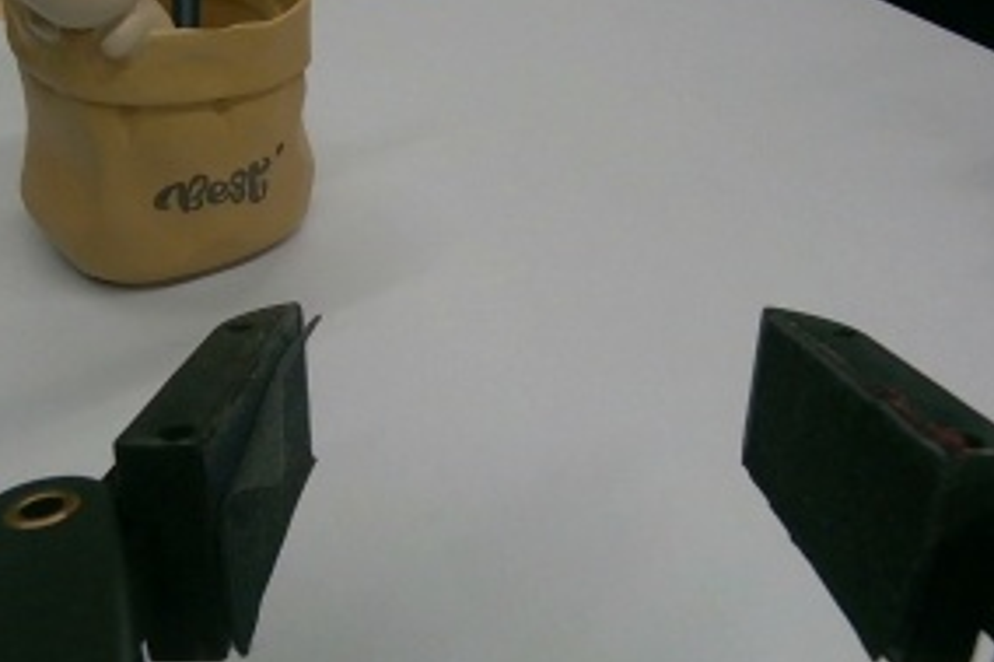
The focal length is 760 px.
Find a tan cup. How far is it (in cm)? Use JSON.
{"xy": [169, 169], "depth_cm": 20.1}
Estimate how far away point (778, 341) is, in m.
0.094
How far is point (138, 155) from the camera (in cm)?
19.6
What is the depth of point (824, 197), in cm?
33.1
